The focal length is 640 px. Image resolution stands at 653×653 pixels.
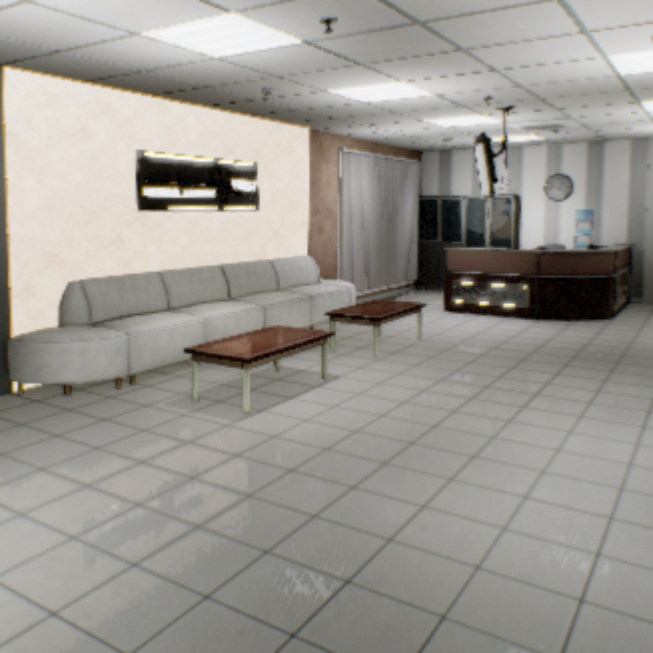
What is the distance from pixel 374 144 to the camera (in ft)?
42.7

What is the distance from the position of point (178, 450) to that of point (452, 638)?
2694 mm

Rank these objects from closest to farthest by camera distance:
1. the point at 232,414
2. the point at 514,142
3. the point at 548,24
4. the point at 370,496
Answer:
1. the point at 370,496
2. the point at 548,24
3. the point at 232,414
4. the point at 514,142

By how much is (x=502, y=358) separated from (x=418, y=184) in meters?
7.39

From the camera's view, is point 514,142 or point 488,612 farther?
point 514,142

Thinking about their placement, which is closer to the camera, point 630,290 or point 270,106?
point 270,106

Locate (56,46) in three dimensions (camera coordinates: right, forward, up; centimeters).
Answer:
(-236, 518, 244)

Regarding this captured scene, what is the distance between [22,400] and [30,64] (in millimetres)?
3300

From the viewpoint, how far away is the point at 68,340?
246 inches

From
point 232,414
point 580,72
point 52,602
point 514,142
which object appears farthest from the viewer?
point 514,142

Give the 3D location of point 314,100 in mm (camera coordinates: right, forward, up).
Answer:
(-178, 8047, 2949)

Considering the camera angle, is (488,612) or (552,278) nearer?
(488,612)

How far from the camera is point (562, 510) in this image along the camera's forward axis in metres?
4.25

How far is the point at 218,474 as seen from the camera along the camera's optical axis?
4621 mm

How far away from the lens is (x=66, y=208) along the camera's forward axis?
267 inches

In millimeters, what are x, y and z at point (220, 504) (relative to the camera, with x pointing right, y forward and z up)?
(-694, 4164, -1112)

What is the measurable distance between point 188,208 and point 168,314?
1646 millimetres

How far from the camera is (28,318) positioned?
21.5ft

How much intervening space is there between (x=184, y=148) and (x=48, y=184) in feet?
7.22

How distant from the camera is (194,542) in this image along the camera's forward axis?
3.70 m

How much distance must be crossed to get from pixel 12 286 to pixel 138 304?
1.51 m

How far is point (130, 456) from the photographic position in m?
4.89

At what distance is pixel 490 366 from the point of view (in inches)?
313
